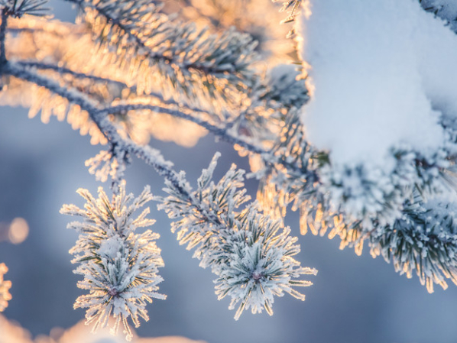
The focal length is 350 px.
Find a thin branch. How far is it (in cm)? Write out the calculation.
Pixel: (2, 36)
Opposite edges: (1, 63), (4, 6)
Apparent size = √((4 - 1)² + (63 - 6)²) = 57 px
Actual size ≈ 4.5 cm
Distance from the camera = focal length · actual size / apparent size = 350 · 4.5 / 57 = 27.6 cm
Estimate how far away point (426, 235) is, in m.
0.207
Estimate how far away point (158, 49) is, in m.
0.260
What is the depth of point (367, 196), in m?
0.152
